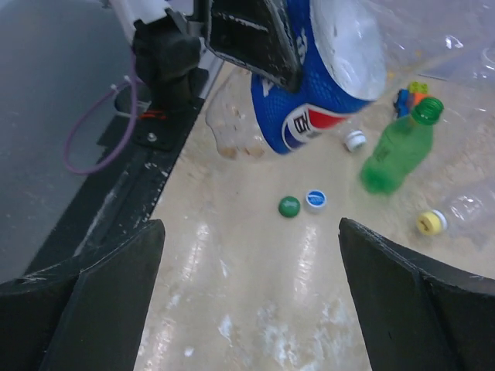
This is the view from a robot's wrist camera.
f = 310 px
Distance, the white cap near x=354, y=141 to the green bottle near x=404, y=144?
~0.114 m

Does the green bottle near x=404, y=144 stretch wider than 0.09 m? Write 1 for yes and 0 for no.
0

teleop here, will the green cap near x=427, y=112 fit between the pads at 0.04 m open? Write 1 for yes and 0 for no.
1

Work out how far the green cap near x=427, y=112 is from the yellow cap near x=430, y=223.
~0.143 m

In the real world, how wide is the yellow cap near x=430, y=223?
~0.033 m

In terms of depth, which comes first from the camera: the white cap near x=354, y=141 or the yellow cap near x=430, y=223?
The yellow cap

